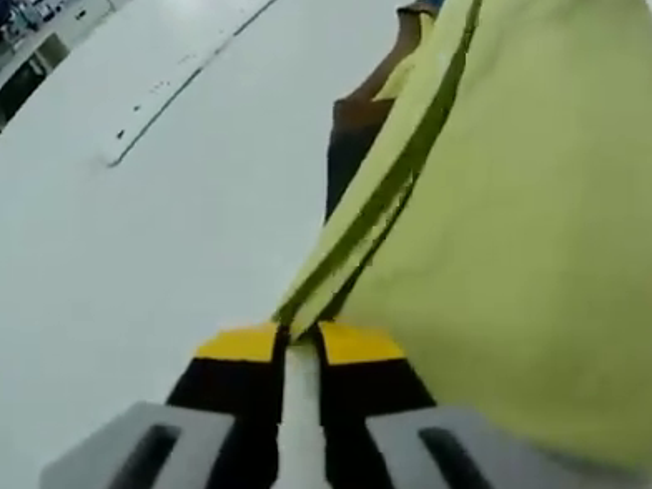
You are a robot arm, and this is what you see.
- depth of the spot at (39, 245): 24.8 cm
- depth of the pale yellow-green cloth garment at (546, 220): 13.6 cm
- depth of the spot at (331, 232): 15.7 cm
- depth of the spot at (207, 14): 36.5 cm
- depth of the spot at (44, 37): 130.6 cm
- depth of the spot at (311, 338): 14.7 cm
